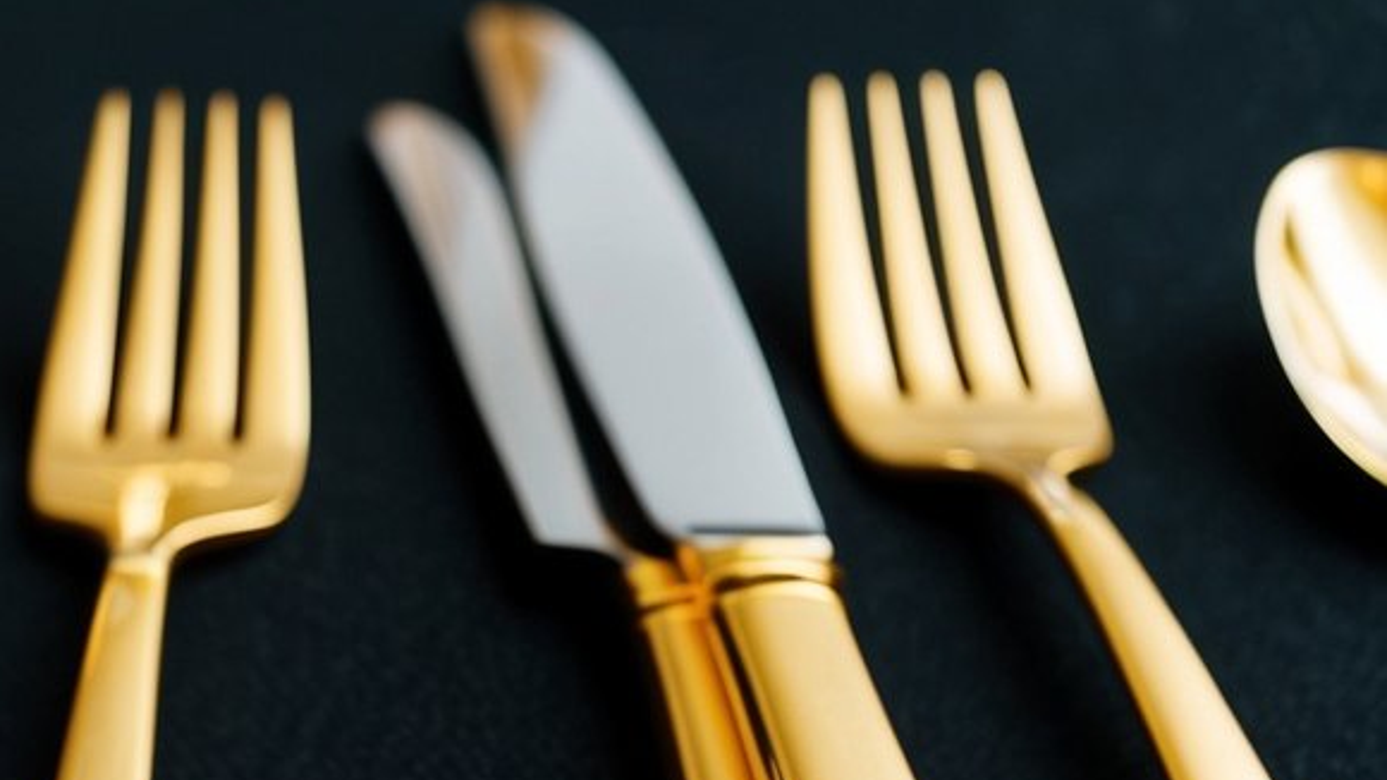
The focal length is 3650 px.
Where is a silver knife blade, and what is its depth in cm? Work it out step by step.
Pixel: (637, 285)
Edge pixels: (505, 5), (754, 534)
Apparent size = √((754 - 505)² + (534 - 5)²) = 585 px
Actual size ≈ 6.3 cm
Distance = focal length × actual size / apparent size = 3650 × 6.3 / 585 = 39.3 cm
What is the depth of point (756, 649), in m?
0.344
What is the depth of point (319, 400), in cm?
38.7
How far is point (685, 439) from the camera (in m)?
0.370
